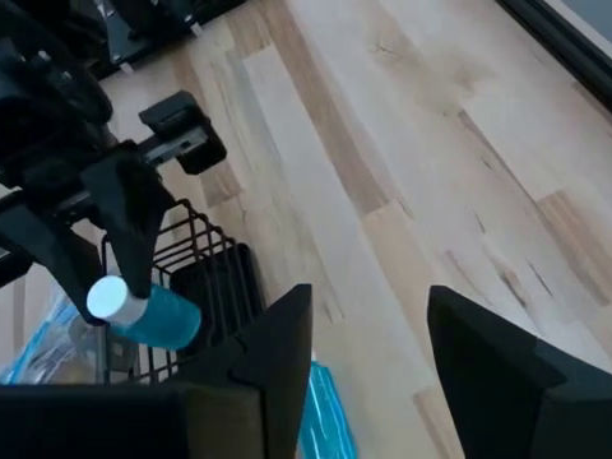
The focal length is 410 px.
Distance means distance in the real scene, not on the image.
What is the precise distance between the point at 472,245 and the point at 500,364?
10.66 inches

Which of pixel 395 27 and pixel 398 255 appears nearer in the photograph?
pixel 398 255

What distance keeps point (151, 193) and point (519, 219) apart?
26.9 cm

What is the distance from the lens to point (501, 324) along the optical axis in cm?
7.8

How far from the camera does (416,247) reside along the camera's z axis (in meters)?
0.332

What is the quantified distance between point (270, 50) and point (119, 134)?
0.212 m

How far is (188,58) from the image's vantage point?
54.2 centimetres

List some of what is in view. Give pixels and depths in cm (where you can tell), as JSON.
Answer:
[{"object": "black wire caddy", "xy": [207, 292]}, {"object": "white cap", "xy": [133, 306], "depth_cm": 22.1}]

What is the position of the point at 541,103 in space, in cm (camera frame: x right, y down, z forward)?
(20.8, -11.1, 34.9)

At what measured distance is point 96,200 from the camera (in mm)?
235

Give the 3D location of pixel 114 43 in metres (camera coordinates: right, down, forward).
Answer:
(-0.255, -0.248, 0.566)

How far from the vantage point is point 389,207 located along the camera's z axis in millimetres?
357

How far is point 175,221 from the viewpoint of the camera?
428 millimetres

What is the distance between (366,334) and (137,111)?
0.402 m

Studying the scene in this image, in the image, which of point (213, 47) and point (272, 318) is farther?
point (213, 47)

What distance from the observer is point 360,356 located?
0.311 meters

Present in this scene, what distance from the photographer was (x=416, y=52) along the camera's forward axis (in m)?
0.421

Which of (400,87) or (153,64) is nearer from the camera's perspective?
(400,87)
